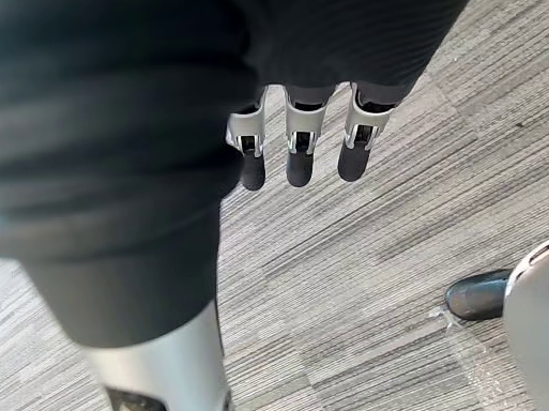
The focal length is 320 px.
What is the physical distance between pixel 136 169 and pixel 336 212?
61.0 cm

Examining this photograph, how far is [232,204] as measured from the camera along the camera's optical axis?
74.8 cm

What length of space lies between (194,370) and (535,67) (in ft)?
2.296

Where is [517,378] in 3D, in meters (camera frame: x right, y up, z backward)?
(0.373, -0.266, -0.485)

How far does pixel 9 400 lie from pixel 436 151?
1394mm

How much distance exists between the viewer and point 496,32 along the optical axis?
0.567m

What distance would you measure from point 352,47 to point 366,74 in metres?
0.015

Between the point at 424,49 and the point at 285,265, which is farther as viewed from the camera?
the point at 285,265

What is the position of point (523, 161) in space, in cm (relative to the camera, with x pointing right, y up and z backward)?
(40.4, 7.2, -52.1)

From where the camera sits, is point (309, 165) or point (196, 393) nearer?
point (196, 393)

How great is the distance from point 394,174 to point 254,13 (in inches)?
23.44

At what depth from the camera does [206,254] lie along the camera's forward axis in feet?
0.200

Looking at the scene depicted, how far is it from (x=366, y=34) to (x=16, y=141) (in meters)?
0.067

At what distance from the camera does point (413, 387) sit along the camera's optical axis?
53.9cm

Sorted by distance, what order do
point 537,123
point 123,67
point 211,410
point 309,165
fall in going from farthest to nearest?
point 537,123, point 309,165, point 211,410, point 123,67

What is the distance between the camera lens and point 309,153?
17.5cm

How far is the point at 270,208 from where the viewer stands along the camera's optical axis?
0.702 meters

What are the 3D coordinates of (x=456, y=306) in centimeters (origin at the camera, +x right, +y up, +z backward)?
(30.3, -16.9, -53.2)

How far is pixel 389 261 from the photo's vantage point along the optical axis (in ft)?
1.918

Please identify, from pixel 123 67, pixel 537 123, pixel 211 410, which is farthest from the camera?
pixel 537 123

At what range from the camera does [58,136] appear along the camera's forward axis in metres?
0.043

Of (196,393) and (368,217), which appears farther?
(368,217)

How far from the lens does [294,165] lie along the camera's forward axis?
7.24 inches
